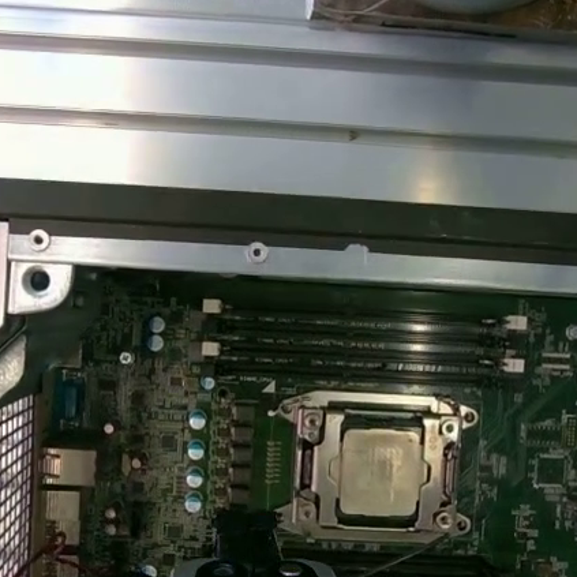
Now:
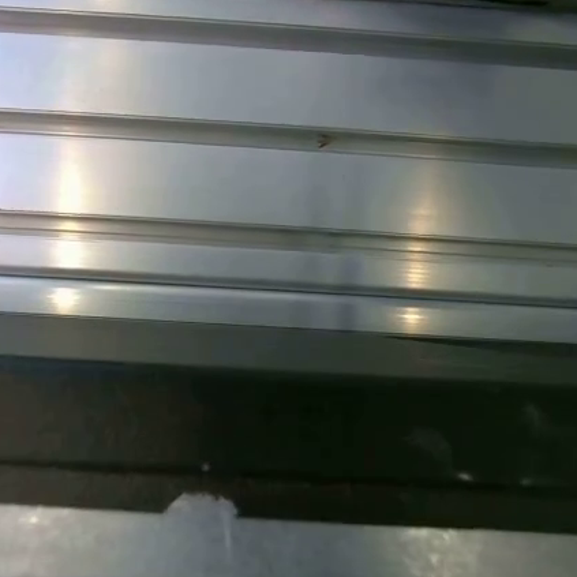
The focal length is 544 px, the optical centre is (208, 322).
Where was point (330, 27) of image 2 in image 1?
[359, 53]
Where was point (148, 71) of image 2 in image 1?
[227, 84]
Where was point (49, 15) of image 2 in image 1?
[157, 44]
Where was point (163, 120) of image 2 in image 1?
[238, 120]
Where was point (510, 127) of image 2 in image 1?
[489, 125]
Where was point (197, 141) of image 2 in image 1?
[262, 135]
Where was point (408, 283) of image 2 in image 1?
hidden
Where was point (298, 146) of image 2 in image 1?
[335, 139]
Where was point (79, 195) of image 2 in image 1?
[177, 174]
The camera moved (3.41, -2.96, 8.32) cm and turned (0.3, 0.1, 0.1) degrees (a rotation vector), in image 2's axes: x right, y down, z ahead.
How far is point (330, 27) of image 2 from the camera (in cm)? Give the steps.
Match in image 1: (359, 53)
Lens distortion: small
Corrected for the turn = (359, 53) rotated by (-0.3, -0.1, -0.1) degrees = (357, 56)
Shift in y = 56 - 27 = 29 px
Pixels from centre = 56 - 322 = -266 px
Depth = (focal length * move down - pixels from centre * move ahead) / shift = (544 * (-2.96) - (-266) * 8.32) / 29 = (-1610.24 - (-2213.12)) / 29 = 602.88 / 29 = 20.8 cm
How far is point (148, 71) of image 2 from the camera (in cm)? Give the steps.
Match in image 1: (227, 84)
Lens distortion: small
Corrected for the turn = (227, 84) rotated by (-0.3, -0.1, -0.1) degrees = (226, 87)
Shift in x = 226 - 148 = 78 px
Pixels from centre = 226 - 208 = 18 px
Depth = (focal length * move right - pixels from centre * move ahead) / shift = (544 * 3.41 - 18 * 8.32) / 78 = (1855.04 - 149.76) / 78 = 1705.28 / 78 = 21.9 cm
